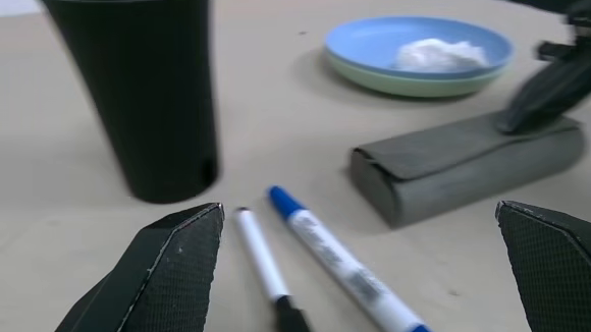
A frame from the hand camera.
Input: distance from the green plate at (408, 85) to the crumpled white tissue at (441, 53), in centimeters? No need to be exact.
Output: 5 cm
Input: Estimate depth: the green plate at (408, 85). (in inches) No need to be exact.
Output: 14 in
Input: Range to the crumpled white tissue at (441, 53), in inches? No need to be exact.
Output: 14 in
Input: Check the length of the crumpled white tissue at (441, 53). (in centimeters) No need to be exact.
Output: 8 cm
